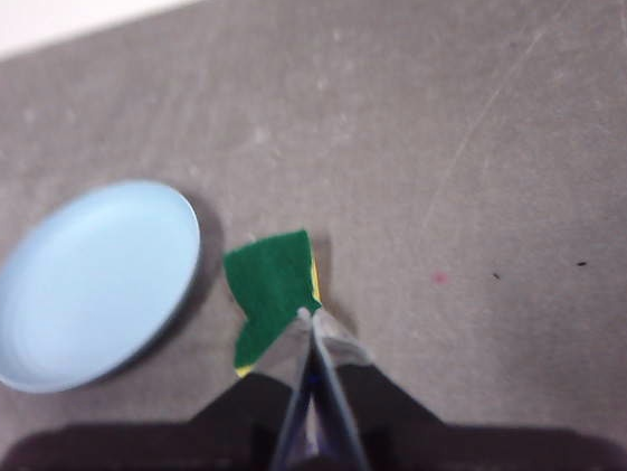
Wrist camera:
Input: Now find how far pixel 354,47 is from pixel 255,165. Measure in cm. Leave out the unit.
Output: 17.8
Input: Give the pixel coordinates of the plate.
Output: 89,282
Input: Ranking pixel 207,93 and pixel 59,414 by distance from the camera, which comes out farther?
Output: pixel 207,93
